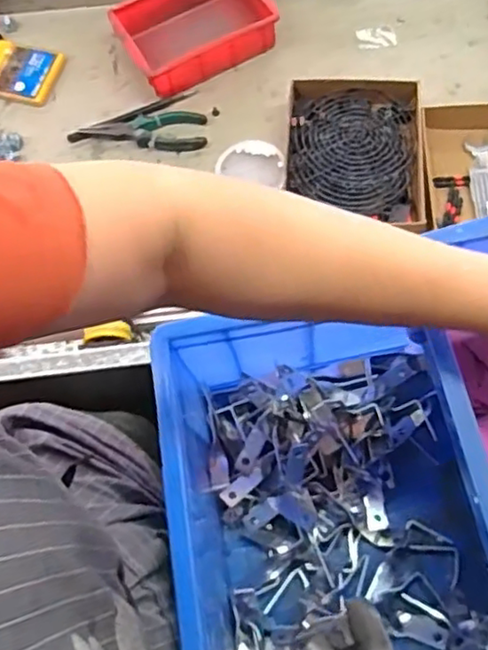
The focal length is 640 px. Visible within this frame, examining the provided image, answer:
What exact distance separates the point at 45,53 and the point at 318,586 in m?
0.76

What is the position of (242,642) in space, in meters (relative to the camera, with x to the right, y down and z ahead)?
(0.003, 0.245, 0.531)

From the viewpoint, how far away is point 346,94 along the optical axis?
782 mm

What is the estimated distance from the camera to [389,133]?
2.465 feet

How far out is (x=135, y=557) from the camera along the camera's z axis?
0.46 m

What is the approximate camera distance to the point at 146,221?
322 mm

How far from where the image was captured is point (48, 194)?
284mm

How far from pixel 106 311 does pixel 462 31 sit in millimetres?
749

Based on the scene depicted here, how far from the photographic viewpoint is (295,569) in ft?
1.81

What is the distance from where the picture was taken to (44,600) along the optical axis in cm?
28.3

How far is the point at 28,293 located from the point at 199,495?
13.04 inches

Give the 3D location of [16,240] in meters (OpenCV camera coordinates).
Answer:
(-0.087, -0.034, 0.260)

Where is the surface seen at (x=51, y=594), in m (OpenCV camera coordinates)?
(-0.077, 0.109, 0.288)

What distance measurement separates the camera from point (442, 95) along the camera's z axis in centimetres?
80.2

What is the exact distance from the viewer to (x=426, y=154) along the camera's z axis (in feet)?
2.43

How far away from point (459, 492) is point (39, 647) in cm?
39.9
